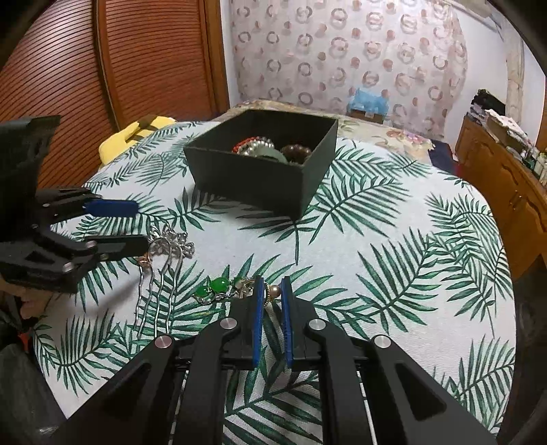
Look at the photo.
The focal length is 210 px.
Q1. Which is closer to the camera if you compare the spot at (335,109) and the spot at (443,290)?
1. the spot at (443,290)
2. the spot at (335,109)
A1. 1

Q2. Tell me the distance between the green-stone brooch seen at (218,285) and the spot at (383,91).
1. 4.407m
2. 2.125m
3. 0.494m
4. 1.025m
A2. 2

Q3. Please tell me the depth of the green-stone brooch seen at (218,285) as seen from the camera.
1. 0.050m
2. 0.150m
3. 0.087m
A3. 2

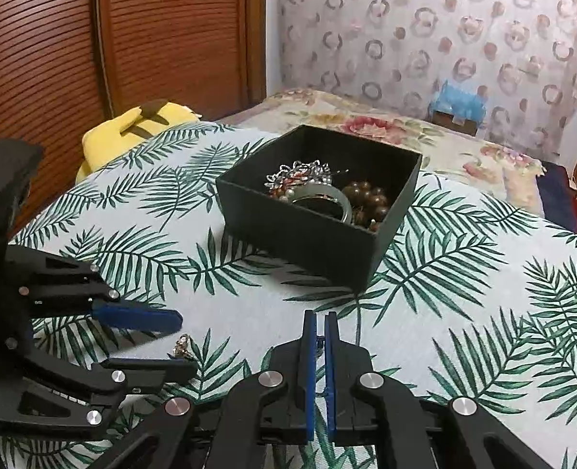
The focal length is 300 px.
Q4. Which is closer to the camera if you compare the yellow cushion seen at (128,129) and the floral bed seen at (394,129)?
1. the floral bed
2. the yellow cushion
A4. 2

Q5. Tell me the distance between the yellow cushion seen at (128,129) and the floral bed seen at (394,129).
1. 2.056m
2. 1.009m
3. 1.440m
4. 2.936m
A5. 2

Q6. Please tell me the depth of the spot at (209,361) as seen from the camera.
1. 0.361m
2. 0.170m
3. 1.642m
4. 0.770m
A6. 2

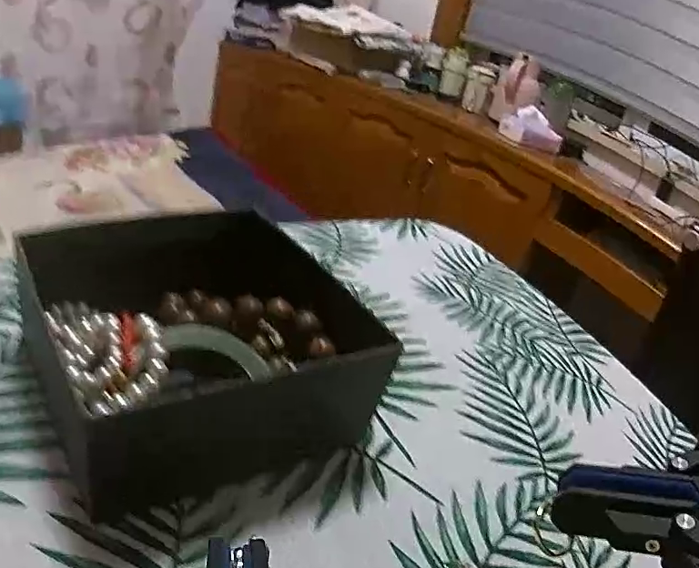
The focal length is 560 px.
Q7. Which is closer to the camera if you compare the spot at (621,207) and the spot at (136,462)?
1. the spot at (621,207)
2. the spot at (136,462)
A7. 2

Q8. Tell me the distance between the spot at (578,282) and the spot at (339,322).
1. 2.668m
2. 1.385m
A8. 2

Q9. Please tell me the depth of the spot at (439,60) as seen from the camera.
1. 3.091m
2. 1.859m
3. 5.138m
A9. 2

